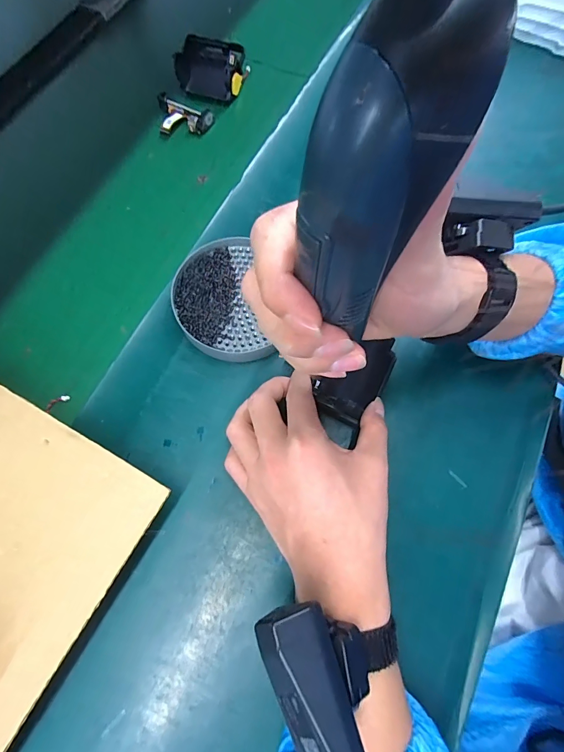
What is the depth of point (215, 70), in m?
0.409
